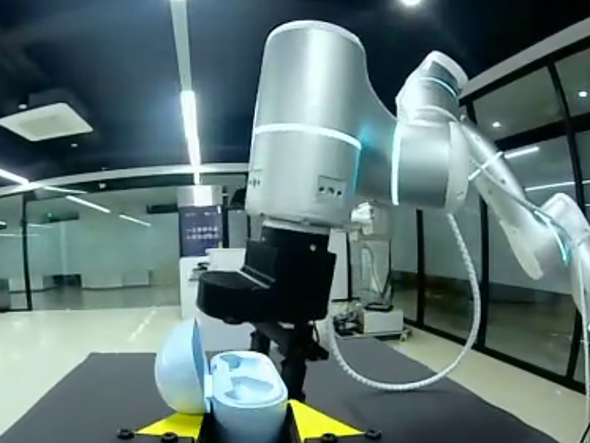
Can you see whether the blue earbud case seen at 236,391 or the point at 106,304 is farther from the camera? point at 106,304
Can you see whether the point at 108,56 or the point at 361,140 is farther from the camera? point at 108,56
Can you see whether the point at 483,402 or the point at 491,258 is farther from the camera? point at 491,258
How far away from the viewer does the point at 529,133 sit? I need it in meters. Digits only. 2.36
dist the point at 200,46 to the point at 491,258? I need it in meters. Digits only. 3.19
